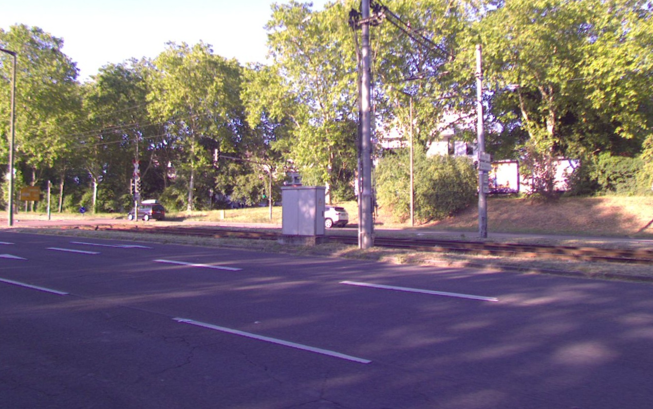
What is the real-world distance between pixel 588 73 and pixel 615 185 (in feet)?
35.8

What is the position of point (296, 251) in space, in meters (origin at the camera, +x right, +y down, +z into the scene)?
(-0.88, 1.35, 15.30)

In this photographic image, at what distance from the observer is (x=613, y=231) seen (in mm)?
31664

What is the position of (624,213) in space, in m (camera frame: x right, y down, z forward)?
(19.53, 0.55, 33.65)

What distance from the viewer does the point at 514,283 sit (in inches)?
393

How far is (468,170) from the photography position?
1562 inches

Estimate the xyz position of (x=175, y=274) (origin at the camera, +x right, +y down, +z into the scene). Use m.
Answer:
(-3.37, 1.51, 11.51)

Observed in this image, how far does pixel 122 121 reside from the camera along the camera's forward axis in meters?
60.1

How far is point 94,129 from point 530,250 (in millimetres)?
64096

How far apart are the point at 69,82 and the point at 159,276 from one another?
5465 centimetres

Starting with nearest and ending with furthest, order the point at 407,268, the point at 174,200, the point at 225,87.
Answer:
the point at 407,268 → the point at 225,87 → the point at 174,200

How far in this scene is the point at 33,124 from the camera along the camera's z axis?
2045 inches

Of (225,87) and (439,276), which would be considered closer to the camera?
(439,276)

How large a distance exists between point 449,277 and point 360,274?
1.90m

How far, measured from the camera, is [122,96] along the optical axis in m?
60.3

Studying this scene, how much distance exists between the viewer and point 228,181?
60.5 meters

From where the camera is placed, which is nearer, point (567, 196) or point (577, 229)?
point (577, 229)

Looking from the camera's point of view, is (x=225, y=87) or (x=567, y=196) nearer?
(x=567, y=196)

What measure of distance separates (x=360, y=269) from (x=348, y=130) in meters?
41.0

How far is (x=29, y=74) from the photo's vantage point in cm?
5183

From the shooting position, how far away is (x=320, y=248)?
50.1ft

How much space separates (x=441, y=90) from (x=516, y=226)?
37.6ft

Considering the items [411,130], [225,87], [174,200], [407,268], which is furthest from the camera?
[174,200]
